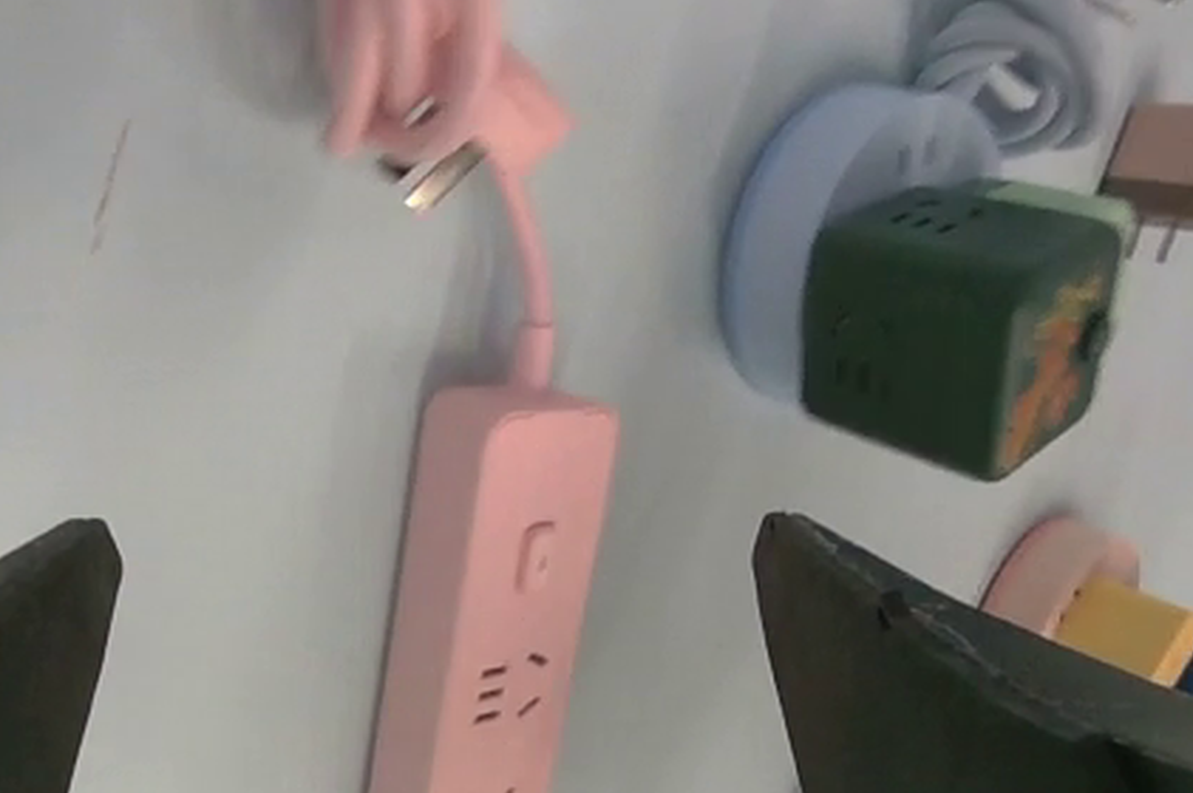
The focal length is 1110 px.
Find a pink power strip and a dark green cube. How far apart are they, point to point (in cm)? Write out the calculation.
Pink power strip: at (511, 465), depth: about 25.8 cm
Dark green cube: at (959, 304), depth: about 25.7 cm
Offset in the image plane: about 11.1 cm
Depth offset = 25.8 - 25.7 = 0.1 cm
Distance = sqrt(offset in the image plane^2 + depth offset^2) = sqrt(11.1^2 + 0.1^2) = 11.1 cm
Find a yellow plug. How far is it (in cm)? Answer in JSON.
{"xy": [1123, 627], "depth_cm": 46.9}
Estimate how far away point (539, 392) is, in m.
0.266
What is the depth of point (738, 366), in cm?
33.4
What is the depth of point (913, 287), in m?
0.264
